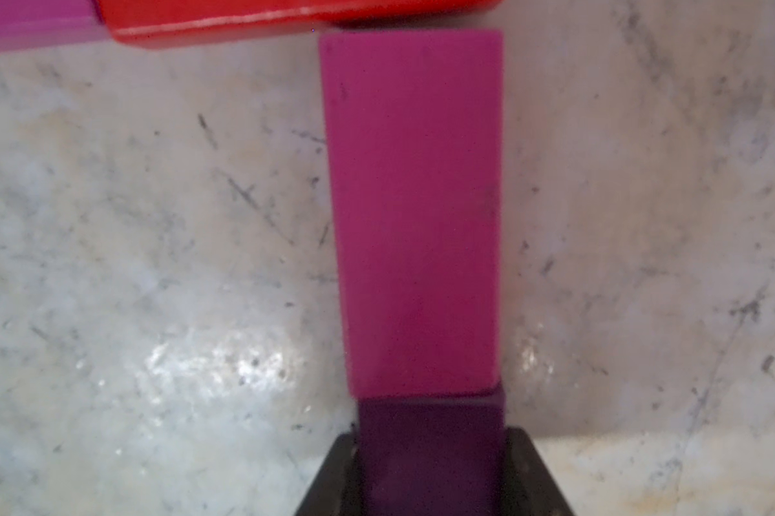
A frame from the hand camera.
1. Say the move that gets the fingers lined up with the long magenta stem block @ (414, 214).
Left: 0.002 m, then up: 0.055 m.
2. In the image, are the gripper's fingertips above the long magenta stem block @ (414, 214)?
No.
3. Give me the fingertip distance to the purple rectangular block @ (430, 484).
0.007 m.
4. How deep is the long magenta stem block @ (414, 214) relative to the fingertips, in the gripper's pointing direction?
0.006 m.
